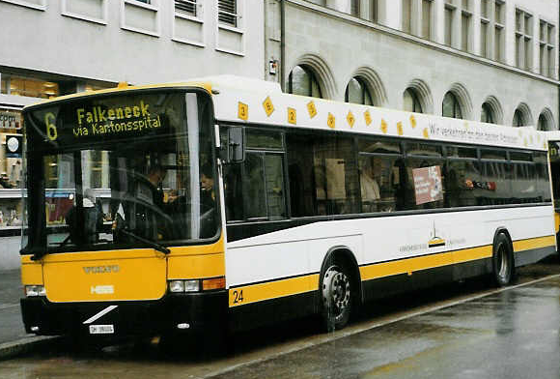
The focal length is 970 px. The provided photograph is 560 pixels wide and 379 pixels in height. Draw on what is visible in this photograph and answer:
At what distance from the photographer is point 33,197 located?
411 inches

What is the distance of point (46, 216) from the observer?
1034 centimetres

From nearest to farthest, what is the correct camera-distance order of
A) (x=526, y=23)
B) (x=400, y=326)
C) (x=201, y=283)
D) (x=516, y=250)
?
(x=201, y=283)
(x=400, y=326)
(x=516, y=250)
(x=526, y=23)

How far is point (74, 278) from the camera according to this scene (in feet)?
33.0

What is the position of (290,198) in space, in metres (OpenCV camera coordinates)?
(0.12, 0.10, 11.14)

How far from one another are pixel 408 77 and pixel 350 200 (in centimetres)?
2027

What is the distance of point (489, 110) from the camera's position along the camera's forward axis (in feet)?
130

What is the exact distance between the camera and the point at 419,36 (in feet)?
109

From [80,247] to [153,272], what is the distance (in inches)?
35.9

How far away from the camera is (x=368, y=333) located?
11551 mm

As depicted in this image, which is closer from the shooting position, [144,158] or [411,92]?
[144,158]

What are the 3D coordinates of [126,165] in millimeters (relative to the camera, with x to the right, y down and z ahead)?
(-1542, -239, 9845)

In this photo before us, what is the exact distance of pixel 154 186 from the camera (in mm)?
9674

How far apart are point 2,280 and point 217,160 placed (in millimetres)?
8625

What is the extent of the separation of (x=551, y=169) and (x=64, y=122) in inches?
627

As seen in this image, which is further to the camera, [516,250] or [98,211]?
[516,250]

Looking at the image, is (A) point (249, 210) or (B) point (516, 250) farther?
(B) point (516, 250)

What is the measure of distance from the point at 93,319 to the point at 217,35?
14.3 meters

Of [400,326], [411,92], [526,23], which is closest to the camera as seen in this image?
[400,326]

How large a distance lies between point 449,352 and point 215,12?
1506cm

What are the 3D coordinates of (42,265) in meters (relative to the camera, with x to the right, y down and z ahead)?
(-2.49, 0.79, 10.29)

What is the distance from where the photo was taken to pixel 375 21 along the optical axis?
30.6 m

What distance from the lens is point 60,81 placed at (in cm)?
1960
